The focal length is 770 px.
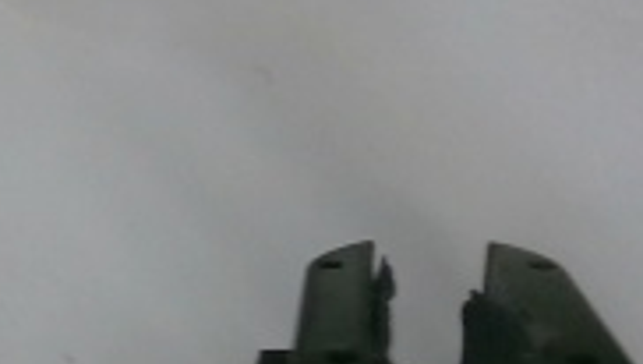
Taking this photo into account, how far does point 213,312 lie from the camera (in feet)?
0.494

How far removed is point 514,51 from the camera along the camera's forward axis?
193mm

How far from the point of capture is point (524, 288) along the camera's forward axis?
0.090m

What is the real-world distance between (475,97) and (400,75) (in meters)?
0.018

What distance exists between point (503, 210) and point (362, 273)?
7.9 centimetres

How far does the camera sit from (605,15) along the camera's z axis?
0.203m

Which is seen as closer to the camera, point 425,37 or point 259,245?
point 259,245

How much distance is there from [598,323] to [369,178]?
9.2 cm

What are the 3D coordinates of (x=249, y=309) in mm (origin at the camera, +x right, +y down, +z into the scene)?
(-14, 25, 152)

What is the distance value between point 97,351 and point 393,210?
0.067 m

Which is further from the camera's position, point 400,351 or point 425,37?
point 425,37

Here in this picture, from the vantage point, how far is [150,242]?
0.157 m

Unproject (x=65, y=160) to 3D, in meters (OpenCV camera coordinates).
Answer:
(-0.053, -0.004, 0.164)

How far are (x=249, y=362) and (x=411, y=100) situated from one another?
7.3cm

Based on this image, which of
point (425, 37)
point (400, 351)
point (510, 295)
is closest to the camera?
point (510, 295)

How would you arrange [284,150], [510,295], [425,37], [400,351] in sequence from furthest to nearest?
1. [425,37]
2. [284,150]
3. [400,351]
4. [510,295]

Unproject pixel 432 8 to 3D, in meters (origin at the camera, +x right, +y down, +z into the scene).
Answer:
(0.028, -0.043, 0.197)

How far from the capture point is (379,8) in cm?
19.5

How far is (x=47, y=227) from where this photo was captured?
156 mm

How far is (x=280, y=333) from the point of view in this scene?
150 millimetres

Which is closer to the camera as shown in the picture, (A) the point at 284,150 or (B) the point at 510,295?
(B) the point at 510,295

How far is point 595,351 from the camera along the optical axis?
75 mm
